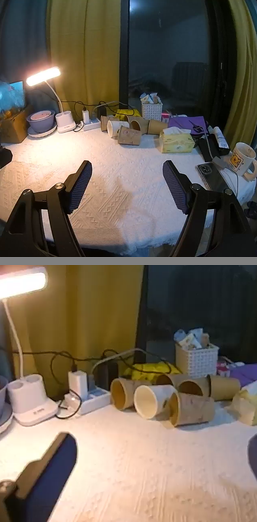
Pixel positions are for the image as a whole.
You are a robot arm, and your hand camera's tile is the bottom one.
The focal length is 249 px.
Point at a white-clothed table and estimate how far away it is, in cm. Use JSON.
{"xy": [146, 515], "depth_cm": 28.7}
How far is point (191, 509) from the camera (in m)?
0.297
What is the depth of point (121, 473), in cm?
36.6
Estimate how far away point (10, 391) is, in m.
0.469
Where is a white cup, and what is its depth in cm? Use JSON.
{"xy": [153, 400], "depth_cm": 51.6}
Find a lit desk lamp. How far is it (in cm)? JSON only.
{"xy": [5, 288], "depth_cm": 32.1}
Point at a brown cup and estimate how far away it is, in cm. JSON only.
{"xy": [191, 408], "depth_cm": 48.4}
